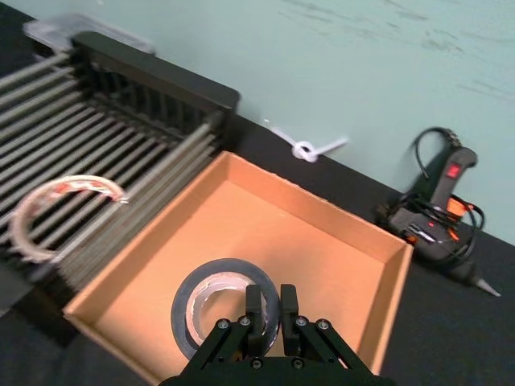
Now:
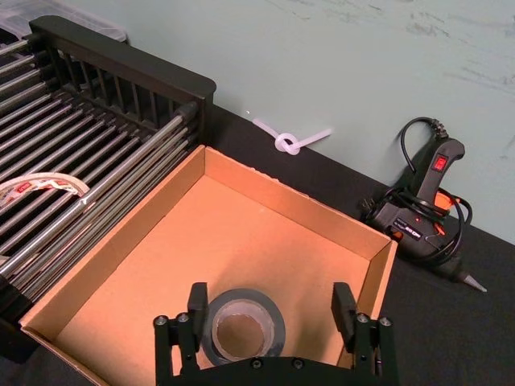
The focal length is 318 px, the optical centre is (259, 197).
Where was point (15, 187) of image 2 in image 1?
[54, 188]
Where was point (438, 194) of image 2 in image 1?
[451, 200]
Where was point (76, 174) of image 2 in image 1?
[109, 177]
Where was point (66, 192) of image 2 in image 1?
[99, 193]
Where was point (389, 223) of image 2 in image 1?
[403, 228]
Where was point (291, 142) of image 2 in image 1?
[309, 150]
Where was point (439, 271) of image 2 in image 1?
[452, 274]
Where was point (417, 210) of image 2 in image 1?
[431, 215]
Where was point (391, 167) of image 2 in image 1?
[405, 174]
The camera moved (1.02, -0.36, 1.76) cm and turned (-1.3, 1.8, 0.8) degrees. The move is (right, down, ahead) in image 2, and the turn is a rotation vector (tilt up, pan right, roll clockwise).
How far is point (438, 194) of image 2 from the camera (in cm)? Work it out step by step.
In image 1: (451, 200)
Lens distortion: small
Corrected for the turn = (451, 200) rotated by (1.3, -1.8, -0.8) degrees = (438, 190)
Shift in y = 190 - 194 = -4 px, too small to triangulate
Estimated depth ≈ 28.7 cm
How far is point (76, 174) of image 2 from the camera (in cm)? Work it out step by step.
In image 1: (109, 177)
Lens distortion: small
Corrected for the turn = (109, 177) rotated by (1.3, -1.8, -0.8) degrees = (96, 172)
Shift in x = 96 - 76 = 20 px
Pixels from centre = 96 - 259 = -163 px
Depth = (focal length * move right - pixels from centre * move ahead) / shift = (318 * 1.02 - (-163) * 1.76) / 20 = (324.36 - (-286.88)) / 20 = 611.24 / 20 = 30.6 cm
